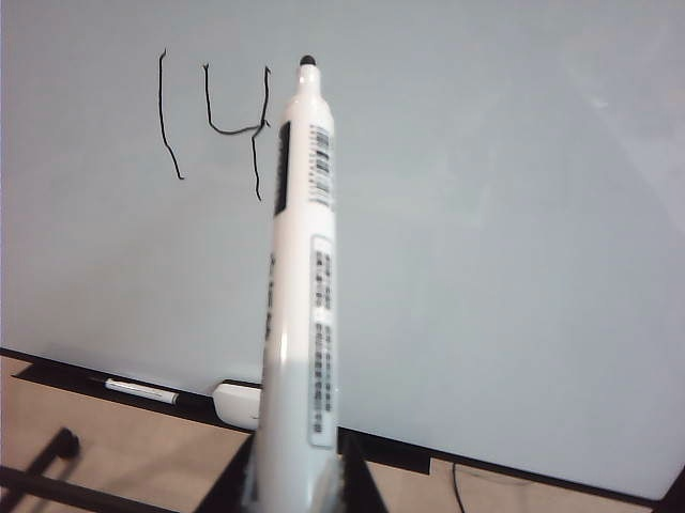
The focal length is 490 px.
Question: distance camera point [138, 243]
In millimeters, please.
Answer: 562 mm or so.

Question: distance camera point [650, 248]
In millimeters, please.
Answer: 424 mm or so.

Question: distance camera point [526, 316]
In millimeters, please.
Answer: 491 mm or so.

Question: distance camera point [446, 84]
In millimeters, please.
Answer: 390 mm or so.

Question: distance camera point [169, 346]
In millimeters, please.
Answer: 646 mm or so.

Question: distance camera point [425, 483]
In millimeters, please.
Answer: 1324 mm or so.

